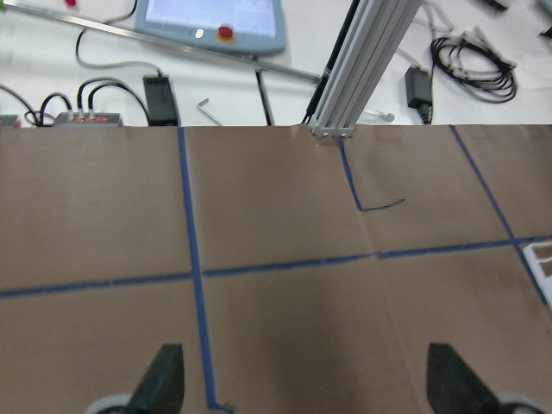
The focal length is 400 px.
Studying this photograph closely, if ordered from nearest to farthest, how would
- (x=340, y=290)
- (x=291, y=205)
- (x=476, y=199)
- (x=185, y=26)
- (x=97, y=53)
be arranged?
(x=340, y=290), (x=291, y=205), (x=476, y=199), (x=97, y=53), (x=185, y=26)

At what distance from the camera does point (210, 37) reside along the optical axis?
77.2cm

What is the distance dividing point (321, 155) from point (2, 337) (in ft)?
1.528

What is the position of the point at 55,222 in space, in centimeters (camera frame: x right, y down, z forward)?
(-27.0, 1.6, 48.5)

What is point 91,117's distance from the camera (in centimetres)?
60.0

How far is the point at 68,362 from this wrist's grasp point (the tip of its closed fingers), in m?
0.358

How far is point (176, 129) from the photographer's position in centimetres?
58.9

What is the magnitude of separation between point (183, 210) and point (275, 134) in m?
0.196

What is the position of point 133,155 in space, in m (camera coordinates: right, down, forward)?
(-0.200, -0.073, 0.552)

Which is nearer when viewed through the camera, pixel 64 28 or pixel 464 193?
pixel 464 193

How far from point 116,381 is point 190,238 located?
0.180 meters

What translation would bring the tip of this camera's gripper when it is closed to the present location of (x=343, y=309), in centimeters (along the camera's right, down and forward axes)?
(7.1, 7.0, 34.7)

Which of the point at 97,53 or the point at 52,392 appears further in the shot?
the point at 97,53

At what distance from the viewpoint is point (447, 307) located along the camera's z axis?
21.22 inches

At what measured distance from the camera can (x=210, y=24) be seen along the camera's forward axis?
794 millimetres

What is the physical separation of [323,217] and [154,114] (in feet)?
1.063

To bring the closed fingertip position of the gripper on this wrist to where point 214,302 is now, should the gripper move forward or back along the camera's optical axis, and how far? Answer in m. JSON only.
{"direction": "forward", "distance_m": 0.317}

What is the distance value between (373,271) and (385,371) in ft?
0.418

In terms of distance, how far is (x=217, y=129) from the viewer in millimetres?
605

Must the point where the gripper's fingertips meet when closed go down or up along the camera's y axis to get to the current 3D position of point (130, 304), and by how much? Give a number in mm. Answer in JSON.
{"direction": "down", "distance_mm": 51}

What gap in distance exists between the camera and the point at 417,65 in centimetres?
92.5

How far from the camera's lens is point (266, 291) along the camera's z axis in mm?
497

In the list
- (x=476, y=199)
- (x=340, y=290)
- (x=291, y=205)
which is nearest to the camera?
(x=340, y=290)

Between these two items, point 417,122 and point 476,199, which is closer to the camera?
point 476,199

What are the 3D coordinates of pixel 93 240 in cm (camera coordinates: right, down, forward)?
(-22.3, 3.8, 48.4)

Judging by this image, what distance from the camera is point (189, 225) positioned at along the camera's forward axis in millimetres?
520

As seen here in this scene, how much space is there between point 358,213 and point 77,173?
0.389m
